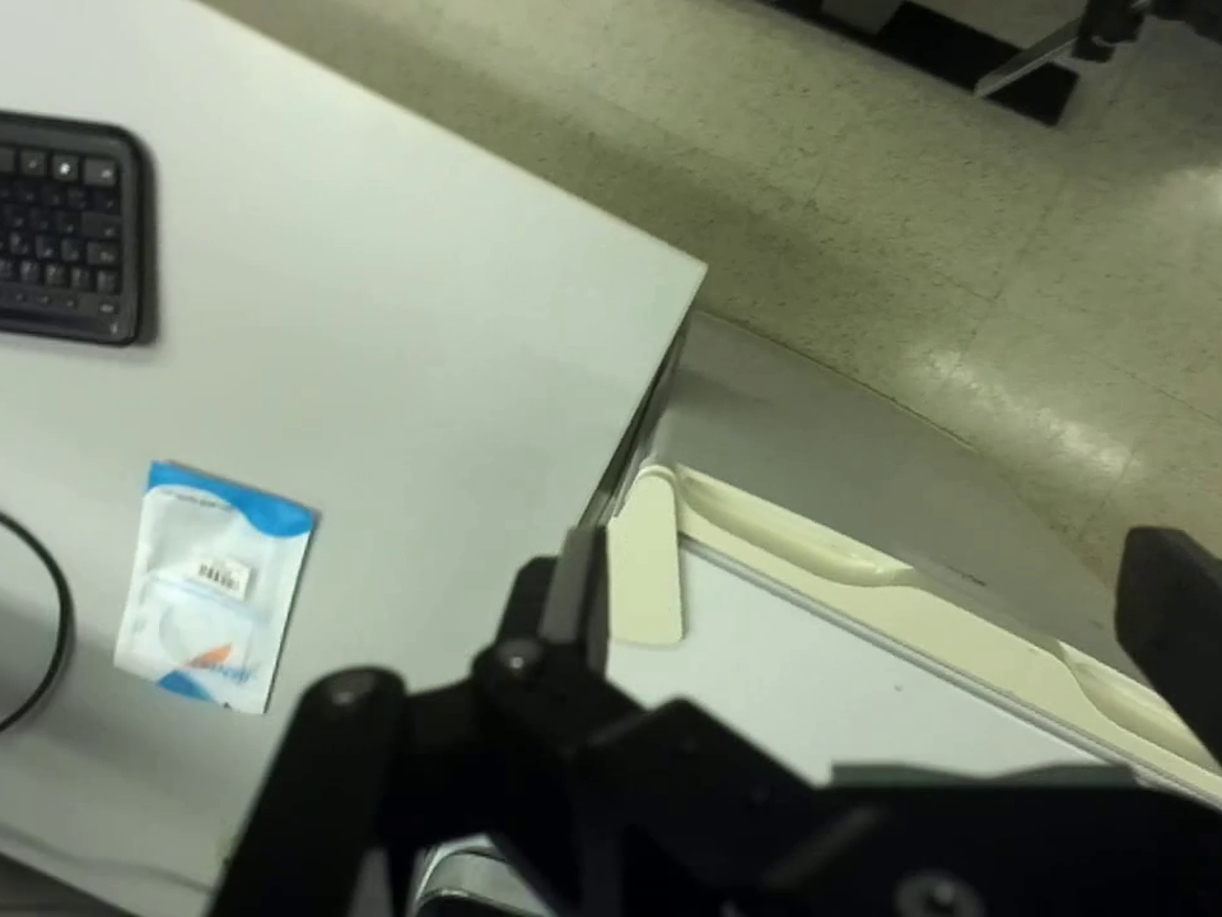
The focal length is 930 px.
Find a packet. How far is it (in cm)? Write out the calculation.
Pixel: (217, 586)
Edges: (133, 568), (291, 610)
Size in the image = √((291 − 133)² + (610 − 568)²) = 163 px
Actual size ≈ 14.5 cm
Depth = focal length × actual size ÷ size in the image = 930 × 14.5 ÷ 163 = 82.7 cm
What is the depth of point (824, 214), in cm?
148.2
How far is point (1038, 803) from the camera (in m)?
0.10
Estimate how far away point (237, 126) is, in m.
0.72
